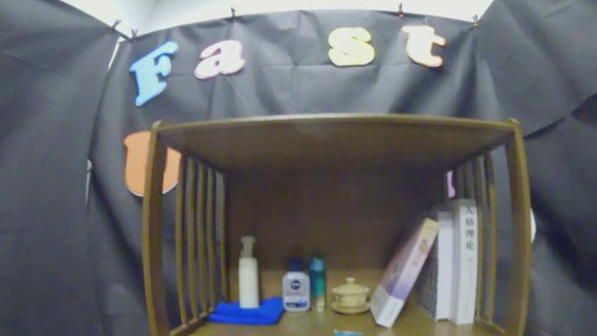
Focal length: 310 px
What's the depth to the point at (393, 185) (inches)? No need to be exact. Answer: Depth: 29 in.
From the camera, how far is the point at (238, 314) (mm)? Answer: About 560 mm from the camera.
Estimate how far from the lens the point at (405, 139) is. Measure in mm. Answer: It's about 486 mm away.
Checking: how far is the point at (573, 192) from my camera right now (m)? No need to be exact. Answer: Roughly 0.64 m.
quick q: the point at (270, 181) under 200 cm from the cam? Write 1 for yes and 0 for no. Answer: 1
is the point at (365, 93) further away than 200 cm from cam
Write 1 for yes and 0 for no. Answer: 0
